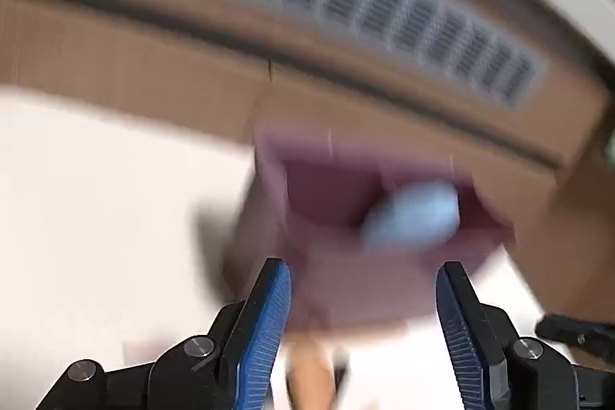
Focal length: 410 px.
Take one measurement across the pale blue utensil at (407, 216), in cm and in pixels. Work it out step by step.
Real size ≈ 5.9 cm
Edges: (367, 216), (459, 216)
Size in the image = 459 - 367 = 92 px
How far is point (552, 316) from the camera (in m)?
0.279
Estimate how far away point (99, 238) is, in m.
0.226
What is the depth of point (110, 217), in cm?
24.6
